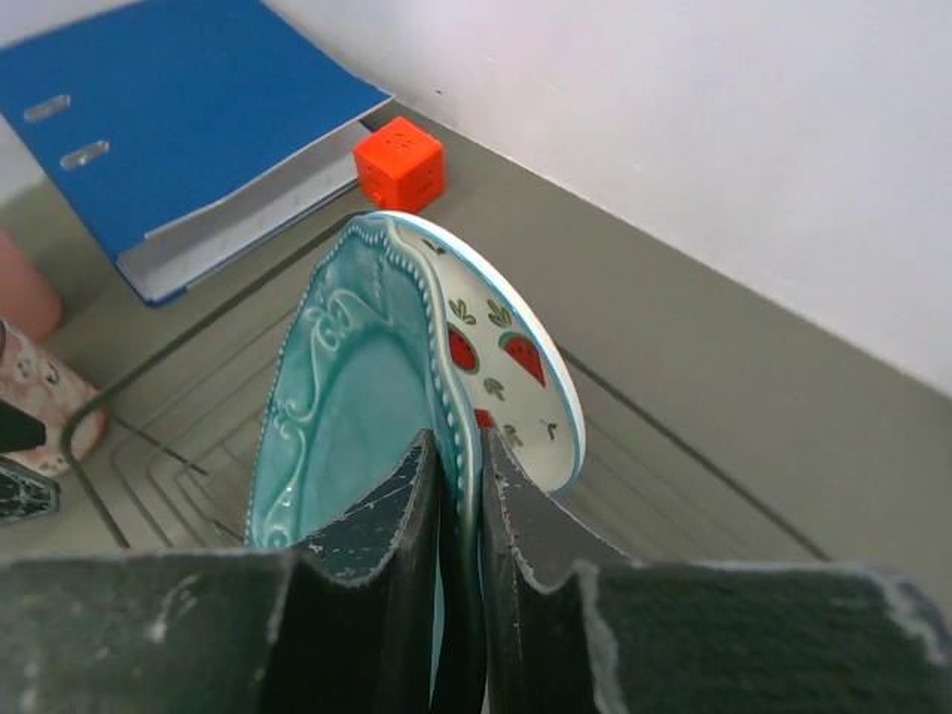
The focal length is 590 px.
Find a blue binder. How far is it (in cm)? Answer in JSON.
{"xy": [189, 125], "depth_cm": 52.3}
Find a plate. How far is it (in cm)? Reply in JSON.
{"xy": [510, 368], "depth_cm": 33.5}
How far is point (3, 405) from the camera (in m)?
0.290
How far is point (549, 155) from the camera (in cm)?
56.2
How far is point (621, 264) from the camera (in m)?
0.533
